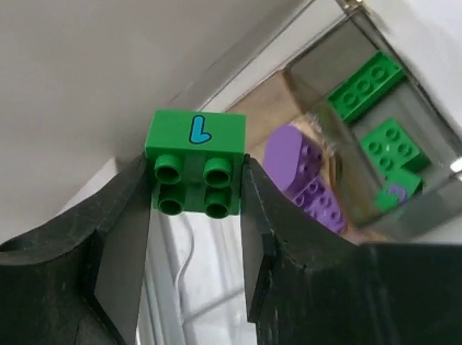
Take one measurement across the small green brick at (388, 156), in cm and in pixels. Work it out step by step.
Physical size ≈ 3.1 cm
Edge pixels: (376, 167), (410, 139)
Size in the image = √((410 − 376)² + (167 − 139)²) = 44 px
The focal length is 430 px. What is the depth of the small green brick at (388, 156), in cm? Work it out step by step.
Depth = focal length × physical size ÷ size in the image = 430 × 3.1 ÷ 44 = 30.3 cm
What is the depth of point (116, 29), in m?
0.50
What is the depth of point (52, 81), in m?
0.53
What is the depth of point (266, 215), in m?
0.09
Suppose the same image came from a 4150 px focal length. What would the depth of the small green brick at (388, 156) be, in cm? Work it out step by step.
Depth = focal length × physical size ÷ size in the image = 4150 × 3.1 ÷ 44 = 292.4 cm
